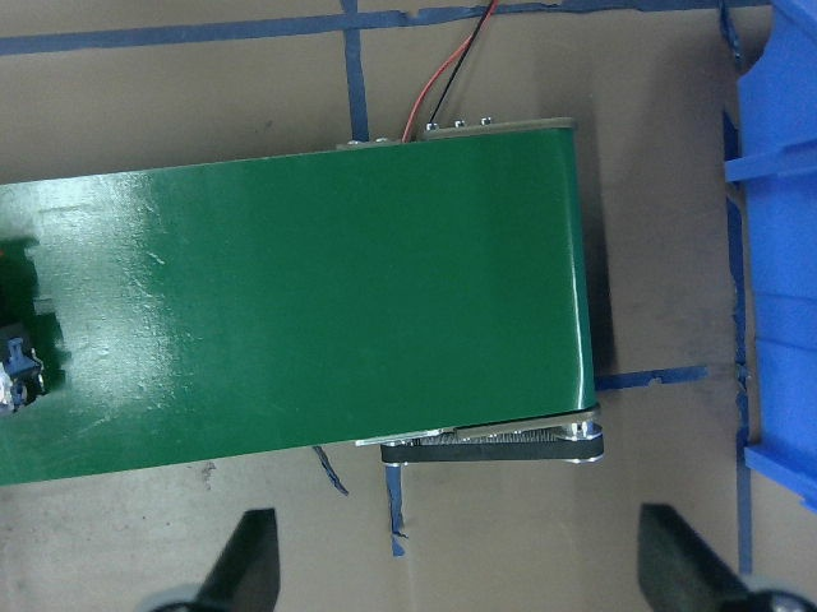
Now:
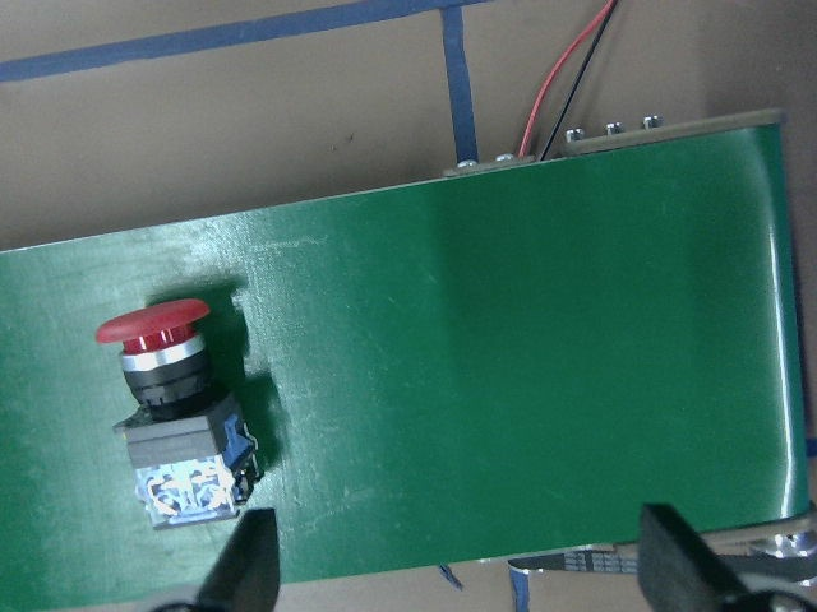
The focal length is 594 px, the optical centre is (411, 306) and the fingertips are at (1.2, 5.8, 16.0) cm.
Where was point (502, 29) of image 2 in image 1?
[391, 50]
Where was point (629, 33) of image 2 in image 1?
[484, 62]
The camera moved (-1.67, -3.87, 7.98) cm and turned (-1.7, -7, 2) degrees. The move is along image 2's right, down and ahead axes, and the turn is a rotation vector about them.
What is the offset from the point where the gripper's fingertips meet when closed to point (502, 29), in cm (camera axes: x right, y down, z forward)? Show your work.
Match in image 1: (391, 50)
Lens distortion: small
Corrected for the turn = (391, 50) rotated by (1.7, 7, -2) degrees = (455, 28)
Disparity in x = 455 − 502 = -47 px
Pixels from centre = 455 − 411 = 44 px
Depth = (focal length × move right − pixels from centre × move ahead) / disparity = (594 × (-1.67) − 44 × 7.98) / (-47) = (-991.98 − 351.12) / (-47) = -1343.1 / (-47) = 28.6 cm
Right of the camera = (x − centre x) × depth / focal length = (502 − 411) × 28.6 / 594 = 4.4 cm
Down from the camera = (y − centre y) × depth / focal length = (29 − 306) × 28.6 / 594 = -13.3 cm
From the fingertips = (right, down, depth) − fingertips = (4.4, -13.3, 28.6) − (1.2, 5.8, 16.0) = (3.2, -19.1, 12.6) cm
Would closing now pinch that exact spot? no
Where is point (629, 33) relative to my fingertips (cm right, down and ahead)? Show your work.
Match in image 1: (484, 62)
Lens distortion: small
Corrected for the turn = (484, 62) rotated by (1.7, 7, -2) degrees = (551, 32)
Disparity in x = 551 − 629 = -78 px
Pixels from centre = 551 − 411 = 140 px
Depth = (focal length × move right − pixels from centre × move ahead) / disparity = (594 × (-1.67) − 140 × 7.98) / (-78) = (-991.98 − 1117.2) / (-78) = -2109.18 / (-78) = 27.0 cm
Right of the camera = (x − centre x) × depth / focal length = (629 − 411) × 27.0 / 594 = 9.9 cm
Down from the camera = (y − centre y) × depth / focal length = (33 − 306) × 27.0 / 594 = -12.4 cm
From the fingertips = (right, down, depth) − fingertips = (9.9, -12.4, 27.0) − (1.2, 5.8, 16.0) = (8.7, -18.2, 11.0) cm
Would closing now pinch that exact spot? no
